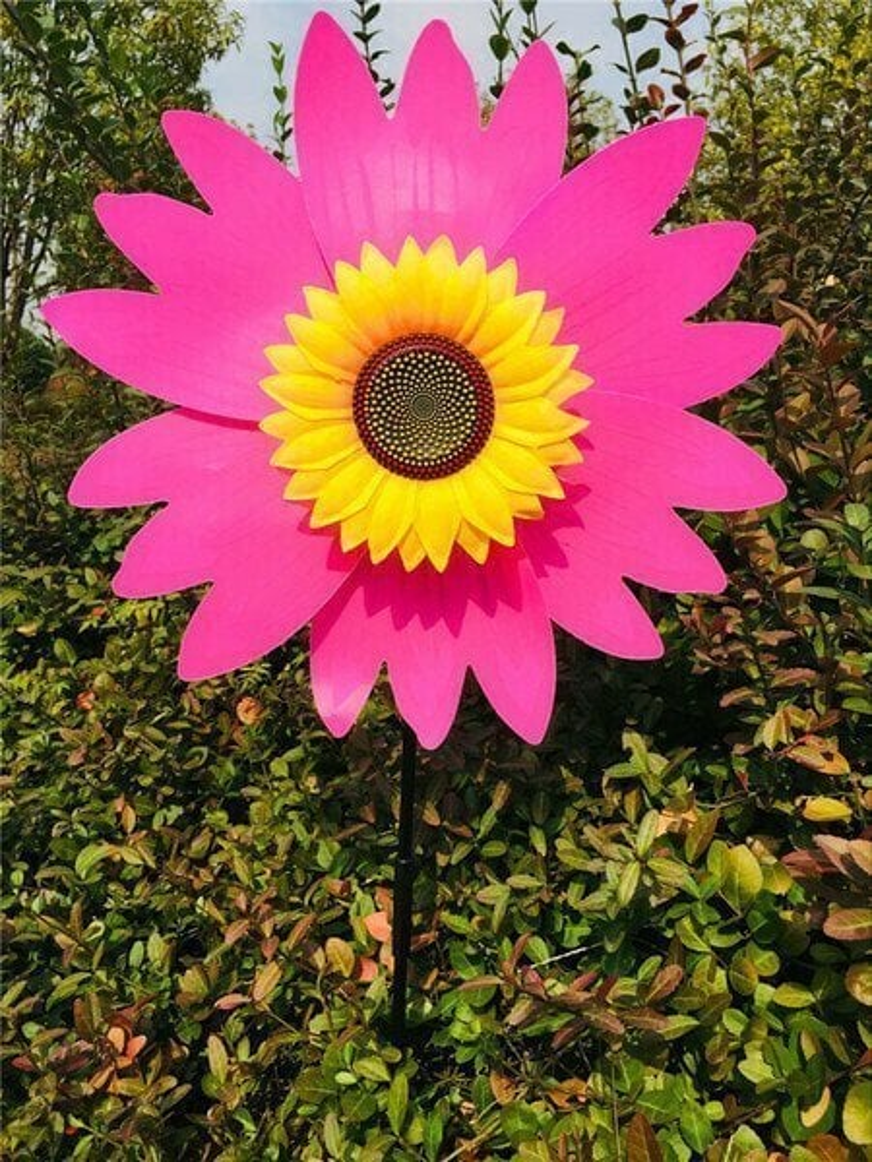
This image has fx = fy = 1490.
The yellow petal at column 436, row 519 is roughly 0.022 m across.
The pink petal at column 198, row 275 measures 0.139 m across.
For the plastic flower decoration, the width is 0.382 m.
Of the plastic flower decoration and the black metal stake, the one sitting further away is the black metal stake.
